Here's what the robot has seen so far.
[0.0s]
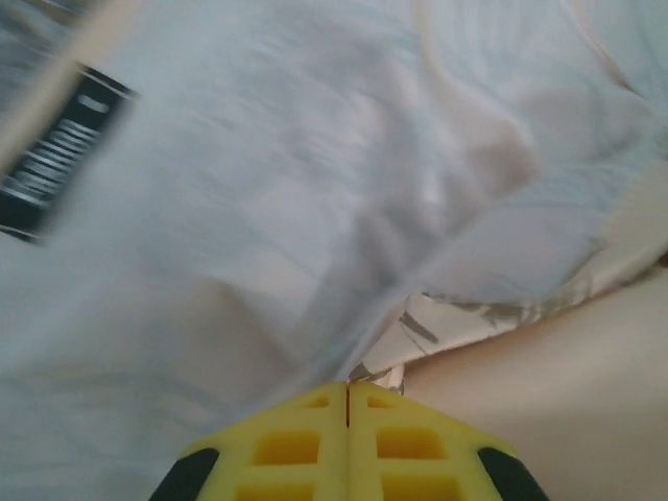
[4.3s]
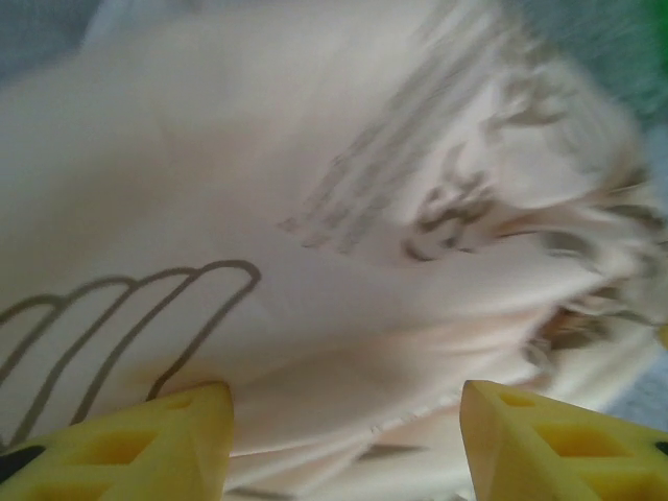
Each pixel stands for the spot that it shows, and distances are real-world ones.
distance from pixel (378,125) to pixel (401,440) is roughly 0.09 meters
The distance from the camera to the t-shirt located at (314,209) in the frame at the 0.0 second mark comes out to 0.13 meters.
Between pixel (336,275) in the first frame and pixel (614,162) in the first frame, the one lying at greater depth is pixel (614,162) in the first frame.
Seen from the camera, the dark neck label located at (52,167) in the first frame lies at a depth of 0.11 meters.
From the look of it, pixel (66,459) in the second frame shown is 0.06 meters from the camera.
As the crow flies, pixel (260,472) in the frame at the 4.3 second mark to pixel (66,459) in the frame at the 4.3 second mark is 0.05 meters.
